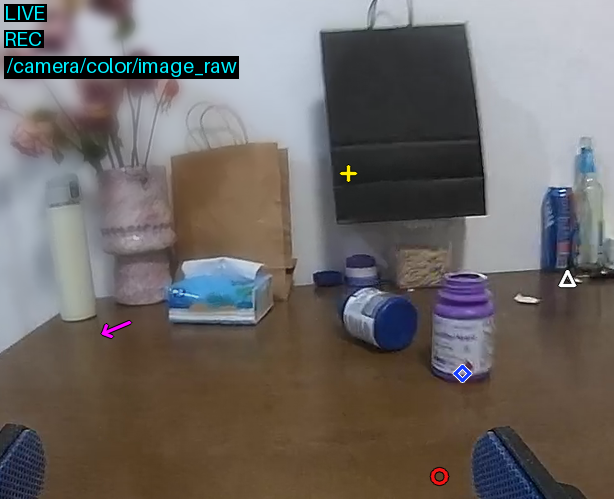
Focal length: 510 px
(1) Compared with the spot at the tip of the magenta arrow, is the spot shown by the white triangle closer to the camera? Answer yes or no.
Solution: no
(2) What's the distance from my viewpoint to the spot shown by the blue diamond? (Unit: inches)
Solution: 18.1 inches
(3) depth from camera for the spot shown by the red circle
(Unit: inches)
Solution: 12.4 inches
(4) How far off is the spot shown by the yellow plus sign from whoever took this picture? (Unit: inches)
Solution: 31.2 inches
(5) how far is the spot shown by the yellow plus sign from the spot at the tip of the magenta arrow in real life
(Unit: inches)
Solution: 17.4 inches
